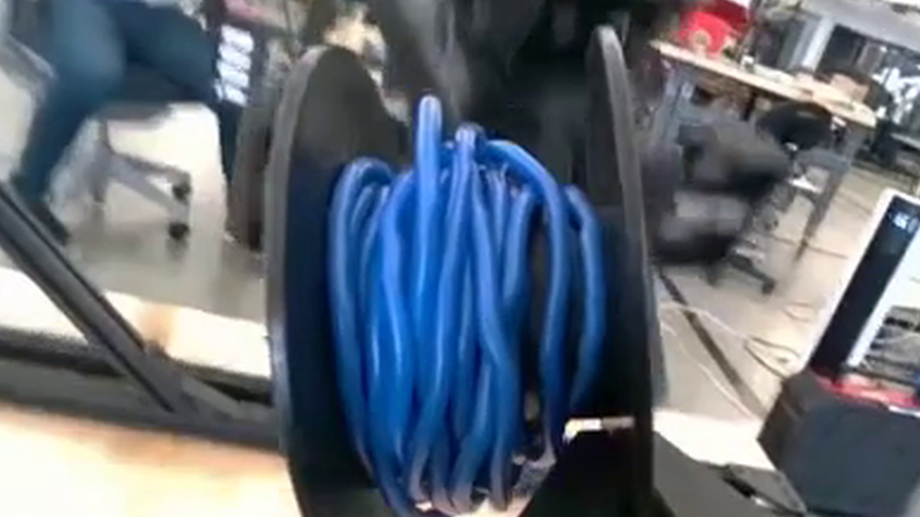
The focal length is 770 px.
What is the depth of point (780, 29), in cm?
467.0
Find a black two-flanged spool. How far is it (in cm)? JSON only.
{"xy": [337, 127], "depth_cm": 11.4}
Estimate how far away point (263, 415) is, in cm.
56.3
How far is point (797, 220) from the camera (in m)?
4.724
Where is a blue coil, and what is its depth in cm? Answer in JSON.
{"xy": [463, 394], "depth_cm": 10.6}
